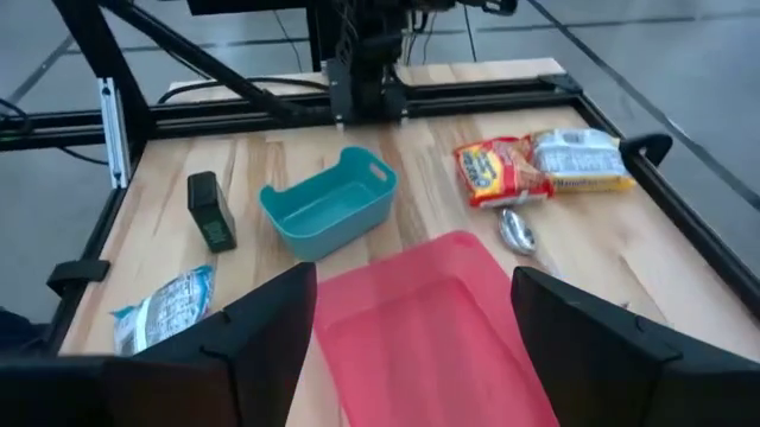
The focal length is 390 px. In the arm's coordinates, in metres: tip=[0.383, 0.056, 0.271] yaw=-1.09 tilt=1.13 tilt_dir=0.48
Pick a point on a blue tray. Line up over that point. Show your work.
Blue tray: at (325, 211)
Where the gripper would land: below the image
Gap right in the image ≈ -0.083 m
Gap up in the image ≈ 0.298 m
Image right, in the arm's axes = (cos(yaw), sin(yaw)) = (cos(-1.09), sin(-1.09)) = (0.462, -0.887)
Image up, in the arm's axes = (-sin(yaw), cos(yaw)) = (0.887, 0.462)
Move = gap right × image right + gap up × image up = -0.083 × (0.462, -0.887) + 0.298 × (0.887, 0.462) = (0.226, 0.211) m
Goal = tip + move = (0.383, 0.056) + (0.226, 0.211) = (0.609, 0.267) m
Length of the move = √(0.226² + 0.211²) = 0.309 m
Lined up to begin with (within 0.02 m)? 0.309 ≥ 0.02, so no
